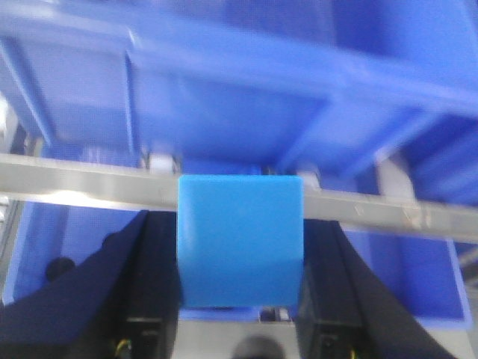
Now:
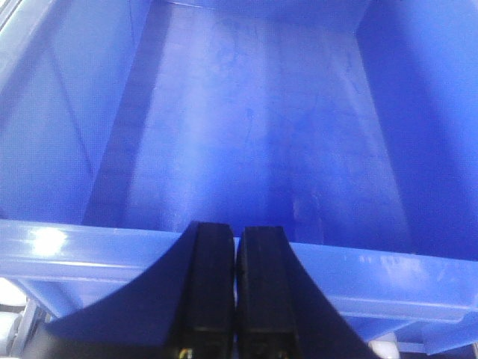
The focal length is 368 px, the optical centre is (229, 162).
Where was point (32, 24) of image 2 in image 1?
out of view
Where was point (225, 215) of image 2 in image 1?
hidden
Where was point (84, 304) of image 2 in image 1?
[66, 121]
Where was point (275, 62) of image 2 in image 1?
out of view
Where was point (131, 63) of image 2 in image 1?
out of view
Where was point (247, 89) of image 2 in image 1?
out of view
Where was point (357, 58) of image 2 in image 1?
out of view
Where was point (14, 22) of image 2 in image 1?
out of view
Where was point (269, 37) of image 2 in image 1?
out of view
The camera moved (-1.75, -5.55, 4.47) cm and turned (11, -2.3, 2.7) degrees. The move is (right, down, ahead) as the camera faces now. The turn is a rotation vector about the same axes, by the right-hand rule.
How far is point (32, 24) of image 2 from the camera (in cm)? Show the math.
Same point in image 1: out of view, so can't triangulate
Depth ≈ 21.5 cm
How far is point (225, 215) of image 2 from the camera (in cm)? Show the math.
Same point in image 1: hidden, so can't triangulate
Depth ≈ 34.5 cm
